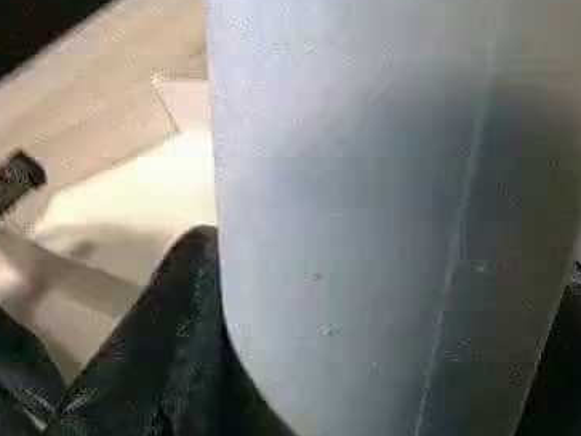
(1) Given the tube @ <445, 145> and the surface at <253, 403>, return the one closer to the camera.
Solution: Weighing the tube @ <445, 145> against the surface at <253, 403> for camera distance, the nearer is the tube @ <445, 145>.
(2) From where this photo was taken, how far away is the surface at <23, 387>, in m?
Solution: The surface at <23, 387> appears at a camera distance of 0.223 metres.
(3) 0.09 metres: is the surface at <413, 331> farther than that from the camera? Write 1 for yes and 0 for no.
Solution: 0
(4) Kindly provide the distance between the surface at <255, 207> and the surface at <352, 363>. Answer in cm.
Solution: From the surface at <255, 207> to the surface at <352, 363> it is 1.8 centimetres.
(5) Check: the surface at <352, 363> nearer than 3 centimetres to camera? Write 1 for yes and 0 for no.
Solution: 0
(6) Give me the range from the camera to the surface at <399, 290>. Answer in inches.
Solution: The range from the camera to the surface at <399, 290> is 2.2 inches.
